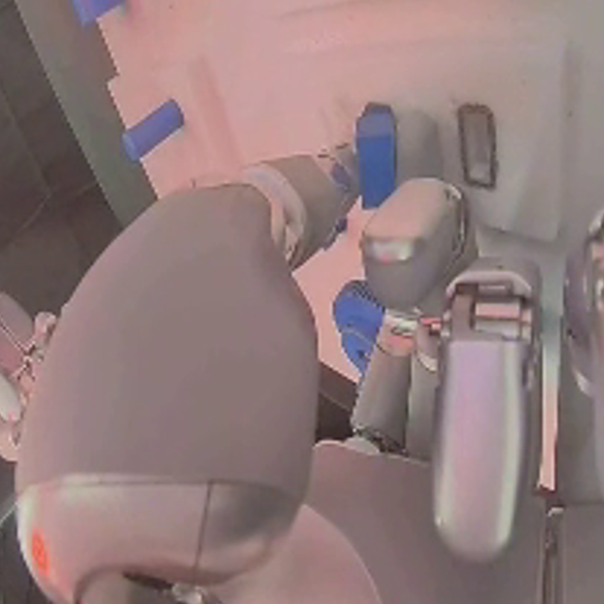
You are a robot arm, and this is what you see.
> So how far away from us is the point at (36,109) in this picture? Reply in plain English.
90cm, roughly.
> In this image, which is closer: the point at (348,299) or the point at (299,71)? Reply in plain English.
The point at (299,71), I think.
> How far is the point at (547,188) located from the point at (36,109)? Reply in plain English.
Best guess: 120cm.
